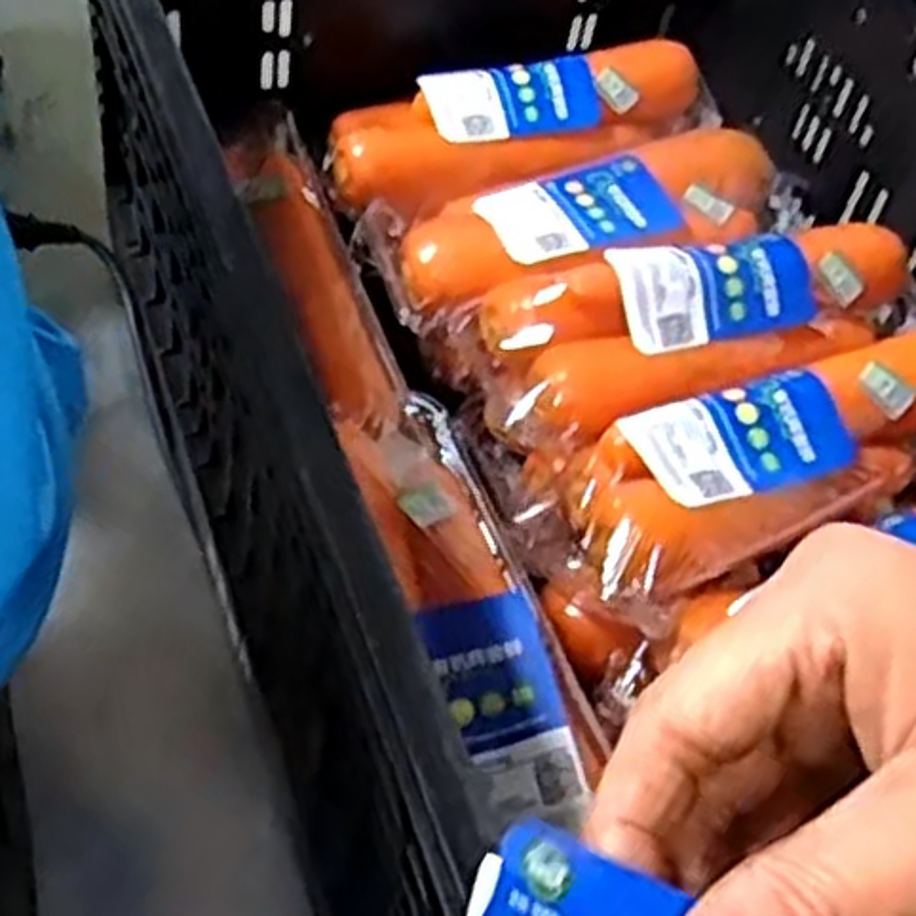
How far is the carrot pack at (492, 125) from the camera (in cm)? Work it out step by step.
Opposite edges: (332, 175), (694, 55)
Physical size ≈ 22.1 cm
Apparent size = sqrt((694 - 332)^2 + (175 - 55)^2) = 381 px
Focal length ≈ 1230 px
Depth = focal length * physical size / apparent size = 1230 * 22.1 / 381 = 71.3 cm
